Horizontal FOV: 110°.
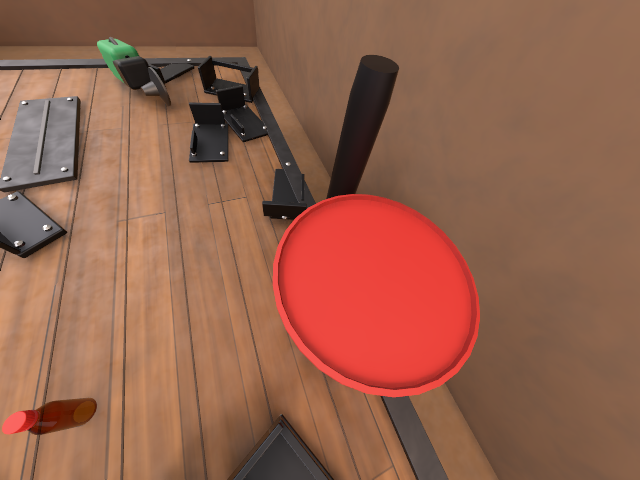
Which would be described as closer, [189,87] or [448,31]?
[448,31]

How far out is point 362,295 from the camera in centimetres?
36.9

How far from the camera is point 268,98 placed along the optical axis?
8.333ft

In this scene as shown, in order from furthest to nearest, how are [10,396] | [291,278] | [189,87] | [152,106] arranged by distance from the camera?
[189,87] → [152,106] → [10,396] → [291,278]

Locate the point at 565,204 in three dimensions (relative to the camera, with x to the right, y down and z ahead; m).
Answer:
(0.661, -0.096, 0.610)

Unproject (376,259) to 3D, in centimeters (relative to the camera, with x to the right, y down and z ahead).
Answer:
(10.2, 3.5, 40.9)

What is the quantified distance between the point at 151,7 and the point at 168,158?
127.63 inches

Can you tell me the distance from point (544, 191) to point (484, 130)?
0.27 metres

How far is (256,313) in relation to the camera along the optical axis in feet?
1.84

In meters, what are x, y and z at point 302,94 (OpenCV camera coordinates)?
(-0.163, -1.357, 2.112)

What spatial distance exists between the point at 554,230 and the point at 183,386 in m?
1.02

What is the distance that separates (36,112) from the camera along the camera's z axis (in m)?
0.80

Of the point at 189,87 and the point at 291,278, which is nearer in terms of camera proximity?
the point at 291,278

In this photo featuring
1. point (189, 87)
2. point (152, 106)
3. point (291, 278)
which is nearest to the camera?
point (291, 278)

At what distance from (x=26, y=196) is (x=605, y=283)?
1.58m

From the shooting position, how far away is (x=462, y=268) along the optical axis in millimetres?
420

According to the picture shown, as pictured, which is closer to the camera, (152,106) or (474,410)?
(152,106)

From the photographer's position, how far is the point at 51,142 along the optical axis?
740mm

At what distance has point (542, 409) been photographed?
0.80 metres

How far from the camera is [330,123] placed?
1.74 metres

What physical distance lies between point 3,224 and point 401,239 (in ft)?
3.19

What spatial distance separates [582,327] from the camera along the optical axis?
642mm

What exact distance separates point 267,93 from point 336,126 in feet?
4.74
